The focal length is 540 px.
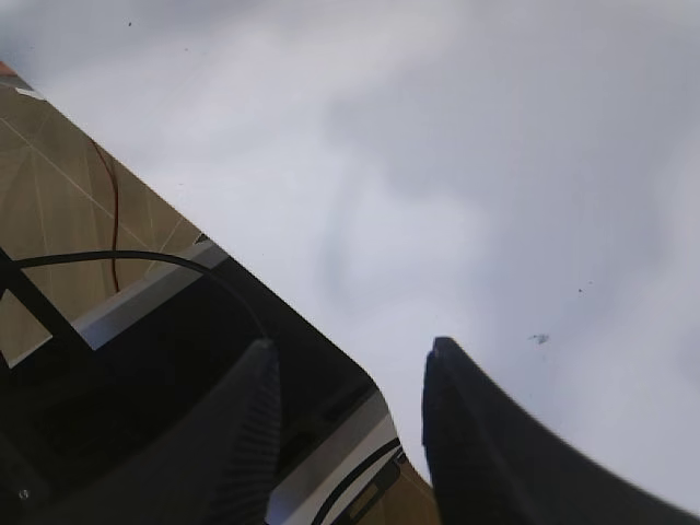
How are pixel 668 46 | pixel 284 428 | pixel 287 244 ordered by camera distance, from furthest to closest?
pixel 284 428 → pixel 287 244 → pixel 668 46

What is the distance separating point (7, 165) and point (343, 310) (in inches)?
57.01

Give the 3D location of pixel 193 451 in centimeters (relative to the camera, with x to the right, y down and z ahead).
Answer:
(-2.2, 2.9, 7.6)

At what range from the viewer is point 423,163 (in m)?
0.274

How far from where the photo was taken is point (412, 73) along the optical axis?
274 mm

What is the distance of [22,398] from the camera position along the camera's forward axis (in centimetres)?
36.4

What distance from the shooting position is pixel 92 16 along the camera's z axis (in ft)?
1.059

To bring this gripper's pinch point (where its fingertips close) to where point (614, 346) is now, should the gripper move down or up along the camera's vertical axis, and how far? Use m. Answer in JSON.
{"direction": "down", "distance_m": 0.024}

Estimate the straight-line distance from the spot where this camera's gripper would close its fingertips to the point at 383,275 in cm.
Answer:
16.2

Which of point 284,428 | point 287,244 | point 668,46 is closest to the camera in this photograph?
point 668,46

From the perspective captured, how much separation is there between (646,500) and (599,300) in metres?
0.208

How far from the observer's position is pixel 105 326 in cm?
58.2

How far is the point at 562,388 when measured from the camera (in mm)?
261

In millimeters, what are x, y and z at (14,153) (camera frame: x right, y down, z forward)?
(-869, -227, 1395)

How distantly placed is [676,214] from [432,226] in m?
0.109

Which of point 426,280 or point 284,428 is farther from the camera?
point 284,428

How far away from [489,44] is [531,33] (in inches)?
0.76

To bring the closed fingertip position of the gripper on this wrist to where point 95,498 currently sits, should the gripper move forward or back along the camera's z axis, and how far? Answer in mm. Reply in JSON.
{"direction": "back", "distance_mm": 56}

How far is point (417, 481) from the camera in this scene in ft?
3.518

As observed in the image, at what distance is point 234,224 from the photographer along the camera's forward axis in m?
0.303

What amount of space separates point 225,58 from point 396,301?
0.539ft

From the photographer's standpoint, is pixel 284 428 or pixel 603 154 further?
pixel 284 428

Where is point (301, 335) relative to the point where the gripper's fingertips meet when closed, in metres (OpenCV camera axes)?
(-0.059, 0.086, 0.515)

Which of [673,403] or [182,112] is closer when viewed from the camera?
[673,403]

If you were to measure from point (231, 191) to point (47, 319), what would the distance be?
0.302 metres

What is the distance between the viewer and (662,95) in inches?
9.59

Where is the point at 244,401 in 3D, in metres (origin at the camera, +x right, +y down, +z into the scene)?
(-0.018, 0.026, 0.089)
